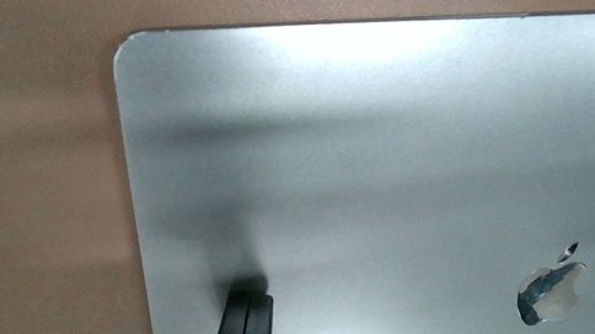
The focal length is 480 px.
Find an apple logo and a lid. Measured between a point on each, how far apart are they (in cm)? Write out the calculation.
Apple logo: at (553, 291), depth ≈ 20.2 cm
Lid: at (400, 162), depth ≈ 16.0 cm
Gap in the image plane ≈ 9.6 cm
Depth gap = 20.2 − 16.0 = 4.2 cm
Distance = √(gap in the image plane² + depth gap²) = √(9.6² + 4.2²) = 10.5 cm
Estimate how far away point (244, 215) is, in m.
0.153
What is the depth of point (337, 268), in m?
0.170
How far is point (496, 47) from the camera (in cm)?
15.2
